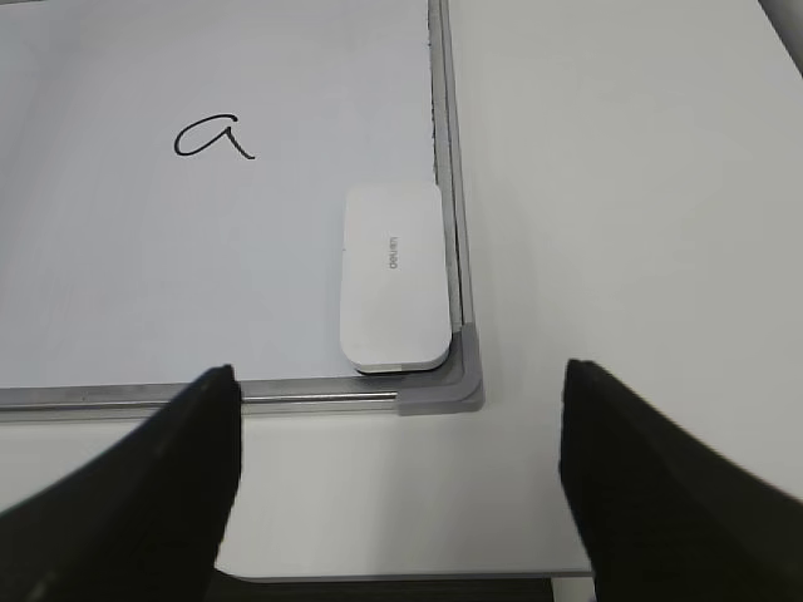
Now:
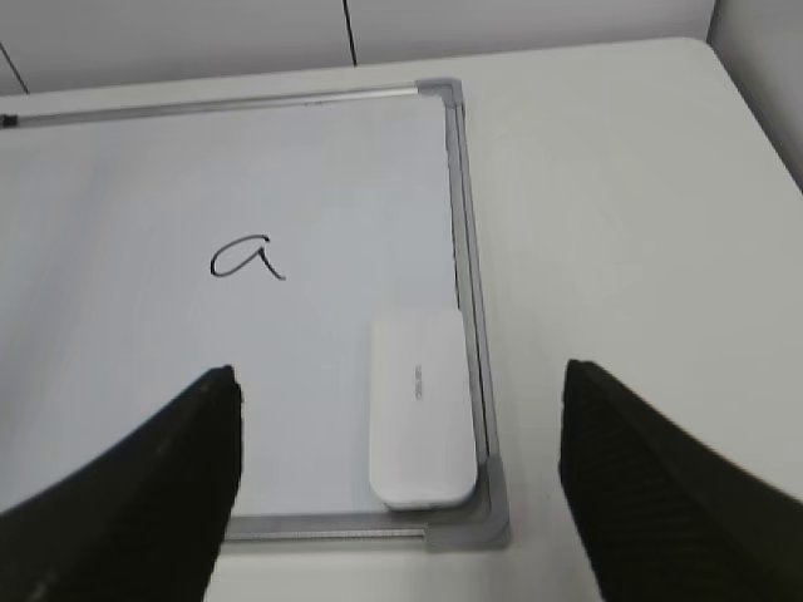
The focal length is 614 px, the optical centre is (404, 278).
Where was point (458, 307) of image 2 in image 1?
[436, 185]
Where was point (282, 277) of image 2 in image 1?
[251, 157]
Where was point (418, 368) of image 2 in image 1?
[393, 242]
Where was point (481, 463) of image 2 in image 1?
[455, 331]
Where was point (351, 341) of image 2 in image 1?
[324, 218]
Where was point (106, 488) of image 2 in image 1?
on the gripper
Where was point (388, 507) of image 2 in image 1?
[360, 371]
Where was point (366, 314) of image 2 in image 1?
[340, 191]
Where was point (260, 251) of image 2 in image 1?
[227, 131]
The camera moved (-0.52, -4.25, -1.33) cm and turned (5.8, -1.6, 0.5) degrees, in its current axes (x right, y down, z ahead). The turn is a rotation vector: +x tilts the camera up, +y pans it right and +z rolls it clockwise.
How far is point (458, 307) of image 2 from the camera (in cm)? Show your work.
Same point in image 1: (436, 185)
Lens distortion: small
With the camera's turn undone = (436, 185) rotated by (-5.8, 1.6, -0.5) degrees = (452, 247)
Shift in y = 247 - 307 = -60 px
Pixels from centre = 247 - 278 = -31 px
Depth = (focal length × move down - pixels from centre × move ahead) / shift = (614 × (-4.25) - (-31) × (-1.33)) / (-60) = (-2609.5 - 41.23) / (-60) = -2650.73 / (-60) = 44.2 cm
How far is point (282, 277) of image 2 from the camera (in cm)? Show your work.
Same point in image 1: (251, 157)
Lens distortion: small
With the camera's turn undone = (251, 157) rotated by (-5.8, 1.6, -0.5) degrees = (270, 222)
Shift in y = 222 - 277 = -55 px
Pixels from centre = 222 - 278 = -56 px
Depth = (focal length × move down - pixels from centre × move ahead) / shift = (614 × (-4.25) - (-56) × (-1.33)) / (-55) = (-2609.5 - 74.48) / (-55) = -2683.98 / (-55) = 48.8 cm
